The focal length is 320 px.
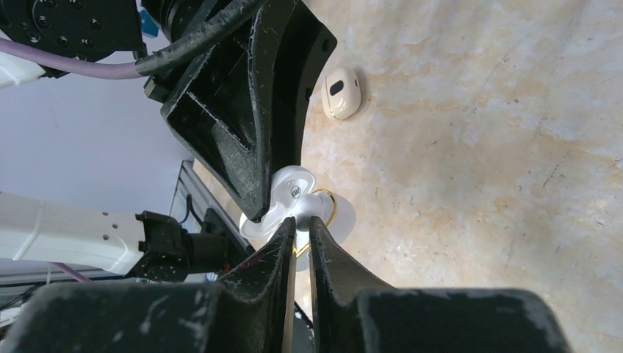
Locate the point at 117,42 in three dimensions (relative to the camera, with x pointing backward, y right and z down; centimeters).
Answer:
(-20.7, -12.8, -9.0)

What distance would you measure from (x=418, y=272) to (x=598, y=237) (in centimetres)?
12.1

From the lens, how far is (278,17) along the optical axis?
0.530ft

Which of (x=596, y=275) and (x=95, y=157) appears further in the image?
(x=95, y=157)

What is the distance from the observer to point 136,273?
1.351 ft

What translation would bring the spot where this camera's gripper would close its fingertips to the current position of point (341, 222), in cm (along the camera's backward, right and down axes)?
(-1.8, 2.0, 0.2)

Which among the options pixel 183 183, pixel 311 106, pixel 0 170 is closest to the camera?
pixel 311 106

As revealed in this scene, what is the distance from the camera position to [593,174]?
0.18m

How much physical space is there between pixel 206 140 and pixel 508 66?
21.4 cm

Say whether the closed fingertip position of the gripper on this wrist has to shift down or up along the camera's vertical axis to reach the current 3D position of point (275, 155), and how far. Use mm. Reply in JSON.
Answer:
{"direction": "up", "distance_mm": 33}

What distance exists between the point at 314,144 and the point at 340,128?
0.149 ft

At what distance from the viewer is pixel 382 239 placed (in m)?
0.30

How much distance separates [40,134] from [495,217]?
2.368ft

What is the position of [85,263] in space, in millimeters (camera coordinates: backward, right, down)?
(-369, -266, 100)

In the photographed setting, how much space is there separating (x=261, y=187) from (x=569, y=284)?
0.19 meters

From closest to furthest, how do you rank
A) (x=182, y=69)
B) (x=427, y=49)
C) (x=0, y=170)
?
(x=182, y=69) < (x=427, y=49) < (x=0, y=170)

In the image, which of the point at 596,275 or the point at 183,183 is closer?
the point at 596,275

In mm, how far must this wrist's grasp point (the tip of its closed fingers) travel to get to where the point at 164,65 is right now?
89

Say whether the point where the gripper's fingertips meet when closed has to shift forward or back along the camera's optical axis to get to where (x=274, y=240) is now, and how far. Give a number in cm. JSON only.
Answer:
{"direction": "back", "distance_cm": 3.9}

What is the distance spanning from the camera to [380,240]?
0.972ft

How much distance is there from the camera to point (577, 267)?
18.6 centimetres

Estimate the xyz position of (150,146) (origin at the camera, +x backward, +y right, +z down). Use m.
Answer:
(-0.692, -0.352, -0.070)

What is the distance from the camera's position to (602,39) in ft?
0.61

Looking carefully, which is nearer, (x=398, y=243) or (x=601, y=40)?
(x=601, y=40)

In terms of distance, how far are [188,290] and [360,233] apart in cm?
29.2

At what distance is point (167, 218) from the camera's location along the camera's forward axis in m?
0.46

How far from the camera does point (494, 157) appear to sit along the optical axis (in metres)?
0.23
